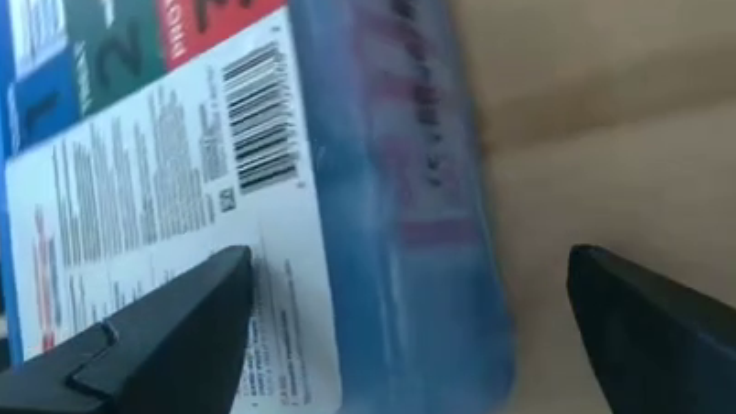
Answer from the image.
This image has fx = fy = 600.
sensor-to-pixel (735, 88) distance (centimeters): 10
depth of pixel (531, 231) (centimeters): 12
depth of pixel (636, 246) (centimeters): 11
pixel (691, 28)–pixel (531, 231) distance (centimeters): 5
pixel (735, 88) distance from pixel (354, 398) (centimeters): 8
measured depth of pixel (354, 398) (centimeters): 10
